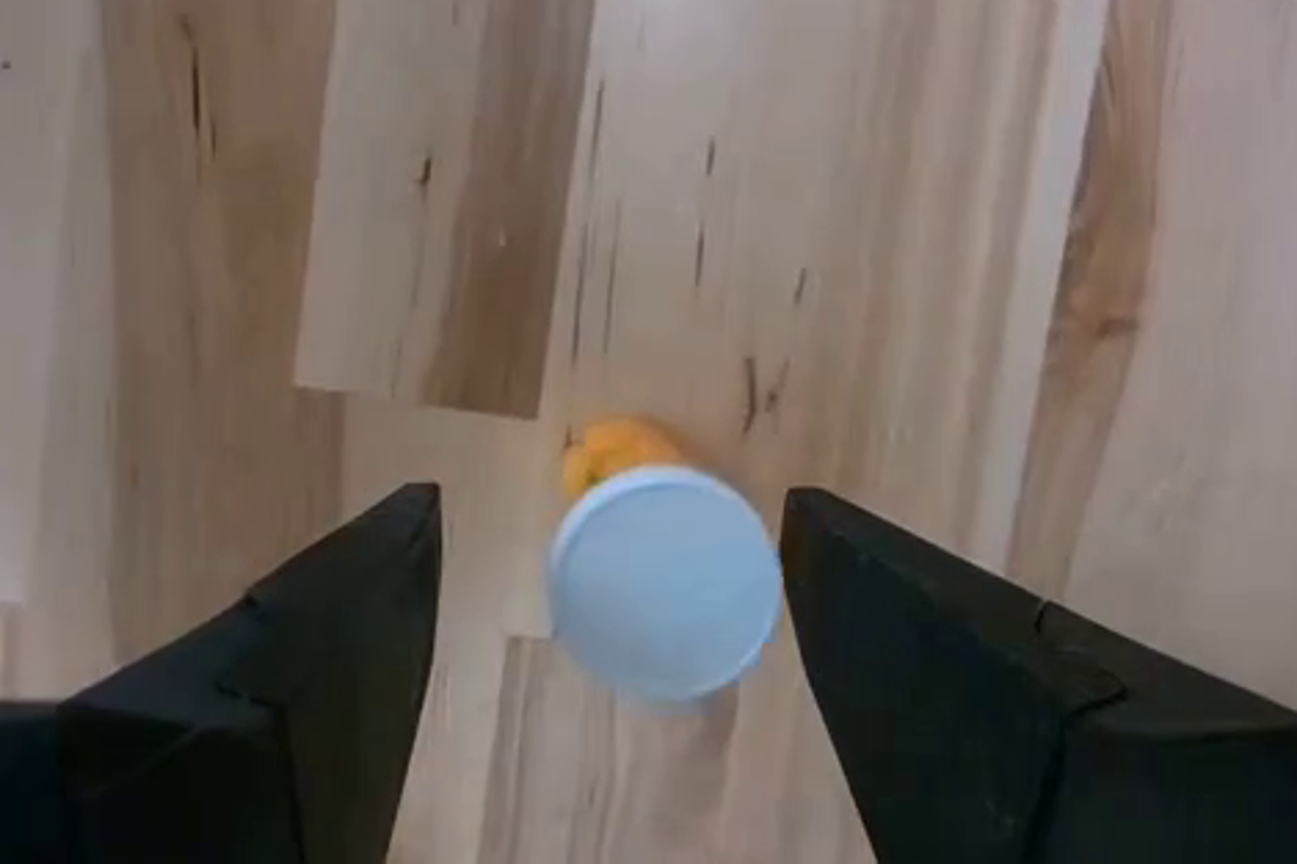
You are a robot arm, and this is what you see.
Give your best guess for how wide the white cap is. (in mm) Leave out the unit. -> 28
Estimate the camera's range to the white cap. (in mm) Leave out the unit. -> 101
